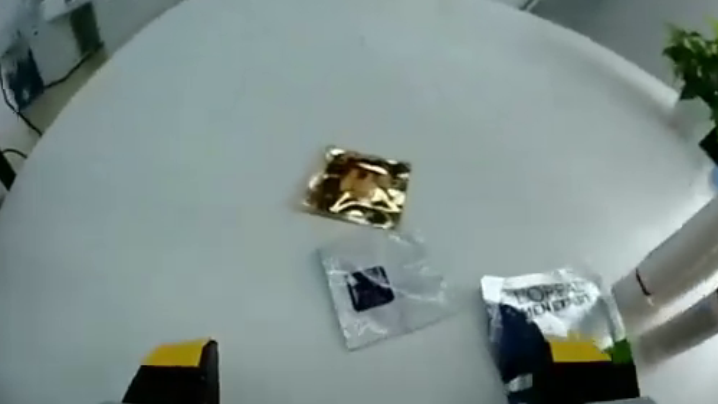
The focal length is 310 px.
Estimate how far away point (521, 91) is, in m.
0.334
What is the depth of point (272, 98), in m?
0.260
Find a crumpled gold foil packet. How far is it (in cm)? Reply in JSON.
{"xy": [363, 187], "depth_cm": 20.4}
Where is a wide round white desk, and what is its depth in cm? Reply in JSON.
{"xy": [164, 147], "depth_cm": 21.2}
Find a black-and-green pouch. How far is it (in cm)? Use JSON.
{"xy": [546, 305], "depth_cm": 16.3}
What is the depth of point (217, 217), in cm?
17.8
